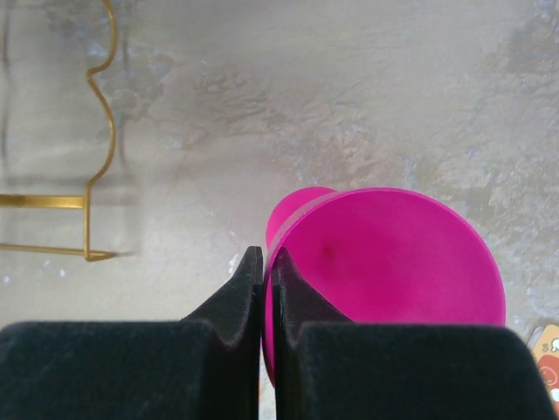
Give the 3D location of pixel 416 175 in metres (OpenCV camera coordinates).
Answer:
(0.119, -0.030, 0.332)

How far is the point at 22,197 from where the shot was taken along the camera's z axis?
345mm

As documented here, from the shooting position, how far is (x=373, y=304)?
15.7 centimetres

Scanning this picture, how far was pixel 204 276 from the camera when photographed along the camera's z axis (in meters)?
0.36

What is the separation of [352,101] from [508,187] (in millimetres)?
151

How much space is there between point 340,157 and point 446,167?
0.09 metres

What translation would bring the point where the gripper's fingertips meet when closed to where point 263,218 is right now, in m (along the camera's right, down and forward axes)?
(-0.011, -0.010, 0.206)

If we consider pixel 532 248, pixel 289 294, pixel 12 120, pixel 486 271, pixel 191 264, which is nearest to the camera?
pixel 289 294

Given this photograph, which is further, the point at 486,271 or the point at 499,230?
the point at 499,230

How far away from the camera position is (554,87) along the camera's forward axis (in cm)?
31.5

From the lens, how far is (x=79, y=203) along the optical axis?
33.8 centimetres

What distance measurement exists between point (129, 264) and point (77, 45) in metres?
0.24

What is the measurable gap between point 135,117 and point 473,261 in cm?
34.5

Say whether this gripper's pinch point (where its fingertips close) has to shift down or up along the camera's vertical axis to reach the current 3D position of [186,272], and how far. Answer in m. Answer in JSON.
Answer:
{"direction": "down", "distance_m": 0.043}

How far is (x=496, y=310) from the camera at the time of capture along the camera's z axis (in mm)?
127

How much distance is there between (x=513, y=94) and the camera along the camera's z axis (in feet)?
1.05

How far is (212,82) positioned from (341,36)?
0.417 ft

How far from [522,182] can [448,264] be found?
23.0 cm

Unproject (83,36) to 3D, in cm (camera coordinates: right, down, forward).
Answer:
(-20.6, -18.2, 39.3)

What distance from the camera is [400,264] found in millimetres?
151

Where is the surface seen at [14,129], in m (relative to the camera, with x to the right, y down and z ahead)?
(-0.290, -0.087, 0.405)

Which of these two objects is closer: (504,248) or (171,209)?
(504,248)

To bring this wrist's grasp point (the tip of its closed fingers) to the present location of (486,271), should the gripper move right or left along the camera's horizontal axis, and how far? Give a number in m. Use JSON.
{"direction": "right", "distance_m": 0.075}

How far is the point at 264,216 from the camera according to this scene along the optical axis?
0.35m

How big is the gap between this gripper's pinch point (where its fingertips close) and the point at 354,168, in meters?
0.21

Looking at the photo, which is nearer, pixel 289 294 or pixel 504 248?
pixel 289 294

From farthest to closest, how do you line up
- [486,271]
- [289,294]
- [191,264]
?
[191,264] → [486,271] → [289,294]
